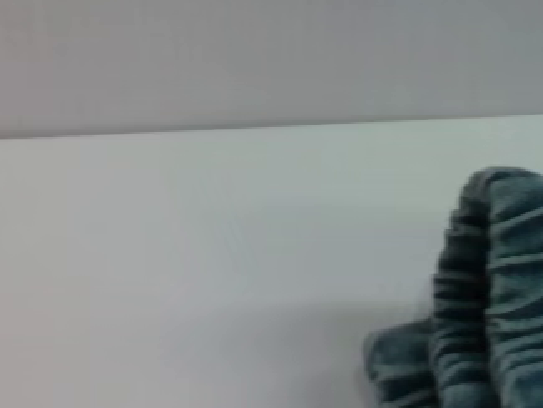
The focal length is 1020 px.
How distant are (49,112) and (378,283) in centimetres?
13.1

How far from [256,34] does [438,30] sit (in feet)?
0.205

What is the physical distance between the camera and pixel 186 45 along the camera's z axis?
342 millimetres

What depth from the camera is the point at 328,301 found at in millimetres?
306

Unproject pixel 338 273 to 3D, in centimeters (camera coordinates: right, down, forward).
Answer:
(2.1, 2.1, 31.4)

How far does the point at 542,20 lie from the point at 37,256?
0.602ft

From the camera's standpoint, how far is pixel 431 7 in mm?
336

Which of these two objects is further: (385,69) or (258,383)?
(385,69)

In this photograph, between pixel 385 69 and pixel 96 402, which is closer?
pixel 96 402

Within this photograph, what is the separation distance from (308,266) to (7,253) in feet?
0.300

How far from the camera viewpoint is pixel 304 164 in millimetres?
347

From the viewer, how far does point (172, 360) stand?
292mm

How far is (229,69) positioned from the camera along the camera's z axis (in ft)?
1.150

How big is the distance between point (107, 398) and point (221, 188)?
0.084 meters

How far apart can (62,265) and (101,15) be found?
0.264ft

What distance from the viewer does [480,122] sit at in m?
0.361

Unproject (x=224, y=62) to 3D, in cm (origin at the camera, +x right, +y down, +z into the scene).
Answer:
(-1.6, -4.8, 34.9)

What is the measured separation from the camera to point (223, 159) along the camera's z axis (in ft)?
1.144

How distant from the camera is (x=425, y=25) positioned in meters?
0.342

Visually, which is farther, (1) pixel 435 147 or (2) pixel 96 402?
(1) pixel 435 147

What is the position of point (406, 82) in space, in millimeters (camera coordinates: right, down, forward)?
(48, -43, 360)
